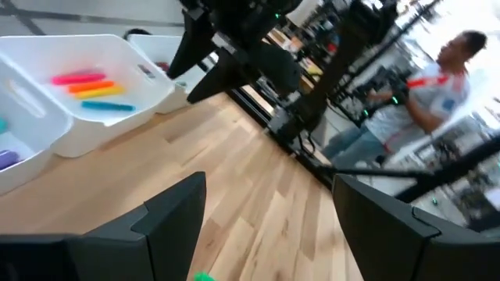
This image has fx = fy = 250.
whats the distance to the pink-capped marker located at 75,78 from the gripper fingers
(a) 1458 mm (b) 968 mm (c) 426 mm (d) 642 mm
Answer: c
